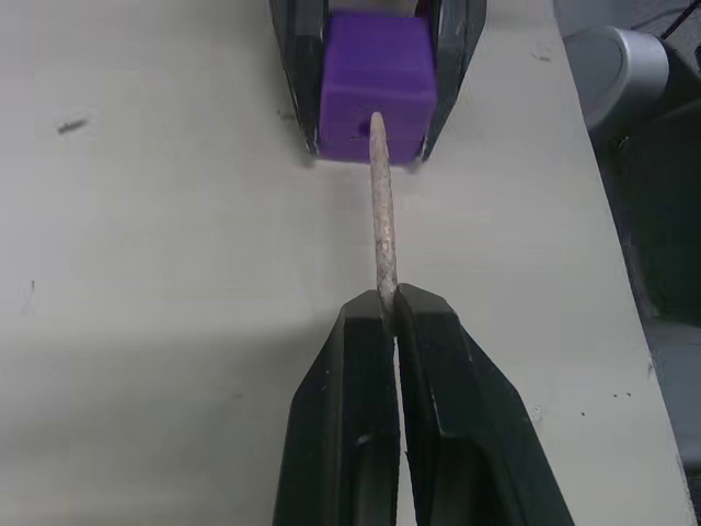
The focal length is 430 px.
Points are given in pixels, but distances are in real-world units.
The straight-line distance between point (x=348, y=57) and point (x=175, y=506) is 11.7 cm.
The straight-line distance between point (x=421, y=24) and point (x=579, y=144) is 7.4 cm.
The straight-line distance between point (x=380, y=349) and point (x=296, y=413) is 1.7 cm.
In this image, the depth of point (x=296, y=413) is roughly 6.4 cm.
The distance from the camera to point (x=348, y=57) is 11.0 cm.
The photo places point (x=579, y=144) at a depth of 15.2 cm.
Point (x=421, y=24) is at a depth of 11.9 cm.
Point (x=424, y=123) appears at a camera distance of 11.8 cm.
